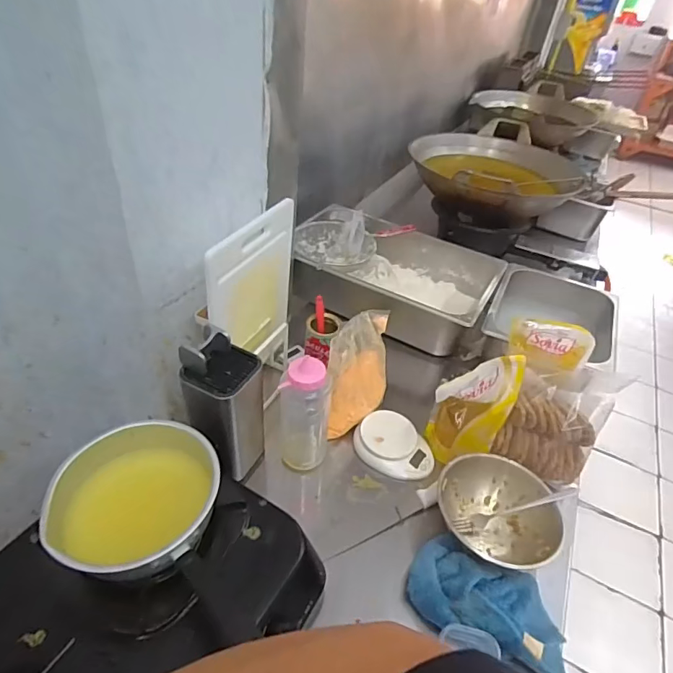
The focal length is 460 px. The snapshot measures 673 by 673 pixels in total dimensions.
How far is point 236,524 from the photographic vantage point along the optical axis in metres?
0.62

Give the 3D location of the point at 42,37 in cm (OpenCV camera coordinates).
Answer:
(-32.4, -32.9, 50.4)

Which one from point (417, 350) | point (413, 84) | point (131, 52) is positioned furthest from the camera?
point (413, 84)

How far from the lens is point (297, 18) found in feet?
2.50

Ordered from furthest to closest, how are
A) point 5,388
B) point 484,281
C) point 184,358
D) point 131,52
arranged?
point 484,281 > point 5,388 > point 184,358 > point 131,52

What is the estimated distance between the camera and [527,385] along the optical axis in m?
0.82

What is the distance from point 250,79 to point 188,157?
6.87 inches

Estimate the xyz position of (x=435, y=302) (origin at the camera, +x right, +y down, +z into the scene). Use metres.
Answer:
(0.267, -0.093, 1.240)

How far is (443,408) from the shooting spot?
2.713 feet

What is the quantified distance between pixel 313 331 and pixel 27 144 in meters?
0.54

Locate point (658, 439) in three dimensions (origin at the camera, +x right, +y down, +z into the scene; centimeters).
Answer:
(149.0, 47.6, 211.4)

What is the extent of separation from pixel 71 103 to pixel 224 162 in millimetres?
234

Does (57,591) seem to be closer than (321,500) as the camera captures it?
Yes

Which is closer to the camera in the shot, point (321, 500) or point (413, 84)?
point (321, 500)

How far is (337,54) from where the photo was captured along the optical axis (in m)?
1.35

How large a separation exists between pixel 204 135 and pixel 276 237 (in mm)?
208

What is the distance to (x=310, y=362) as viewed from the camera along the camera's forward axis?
72.1 cm

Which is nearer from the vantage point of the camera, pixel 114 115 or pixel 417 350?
pixel 114 115

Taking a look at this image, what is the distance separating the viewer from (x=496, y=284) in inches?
43.02

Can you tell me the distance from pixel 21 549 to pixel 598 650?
162.5 cm

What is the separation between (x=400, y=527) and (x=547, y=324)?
1.422 feet

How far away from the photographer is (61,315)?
0.74 metres

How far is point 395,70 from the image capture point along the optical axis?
1.71 meters
